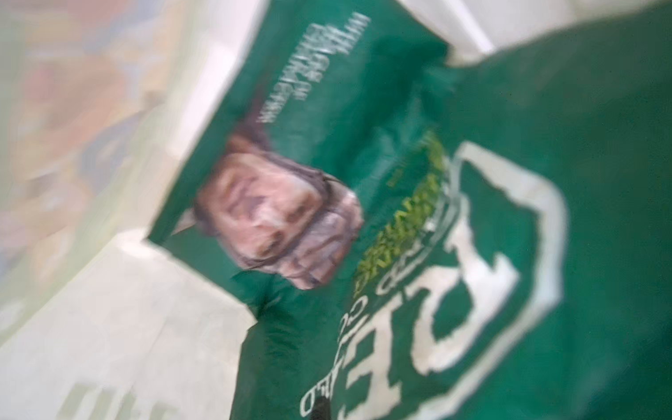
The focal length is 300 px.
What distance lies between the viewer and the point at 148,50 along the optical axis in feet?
0.44

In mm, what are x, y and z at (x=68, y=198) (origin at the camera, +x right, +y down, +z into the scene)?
(-121, -5, 136)

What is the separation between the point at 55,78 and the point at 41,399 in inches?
4.72

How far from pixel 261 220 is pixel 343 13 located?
0.338 feet

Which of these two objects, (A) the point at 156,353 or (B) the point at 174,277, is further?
(B) the point at 174,277

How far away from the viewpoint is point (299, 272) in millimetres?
182

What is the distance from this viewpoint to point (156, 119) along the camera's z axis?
6.50 inches

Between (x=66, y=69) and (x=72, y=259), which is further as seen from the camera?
(x=72, y=259)

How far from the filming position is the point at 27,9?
0.08 meters

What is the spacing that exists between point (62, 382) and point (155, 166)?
0.11 metres

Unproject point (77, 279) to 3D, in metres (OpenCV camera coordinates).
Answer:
(-0.142, 0.036, 0.161)

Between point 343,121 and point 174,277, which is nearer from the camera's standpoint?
point 343,121

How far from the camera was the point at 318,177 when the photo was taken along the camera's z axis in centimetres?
16.6

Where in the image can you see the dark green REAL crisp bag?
(477,278)

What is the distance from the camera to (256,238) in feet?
0.58

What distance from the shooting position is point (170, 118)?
0.17m

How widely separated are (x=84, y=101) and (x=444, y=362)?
0.15 m

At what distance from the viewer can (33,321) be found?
0.14 m
